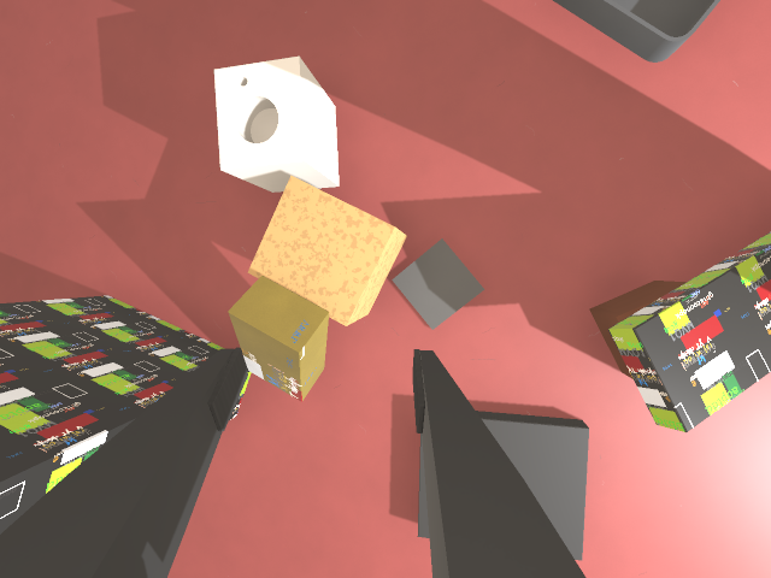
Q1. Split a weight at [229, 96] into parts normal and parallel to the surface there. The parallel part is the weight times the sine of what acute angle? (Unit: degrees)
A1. 0

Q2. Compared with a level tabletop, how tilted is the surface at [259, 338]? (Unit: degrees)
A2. 48

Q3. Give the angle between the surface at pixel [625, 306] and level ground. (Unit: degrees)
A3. 89

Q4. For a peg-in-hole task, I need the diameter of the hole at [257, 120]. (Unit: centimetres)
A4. 2.9

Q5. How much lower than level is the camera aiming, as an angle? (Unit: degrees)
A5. 79

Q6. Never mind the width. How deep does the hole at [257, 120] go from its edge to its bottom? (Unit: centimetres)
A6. 1.7

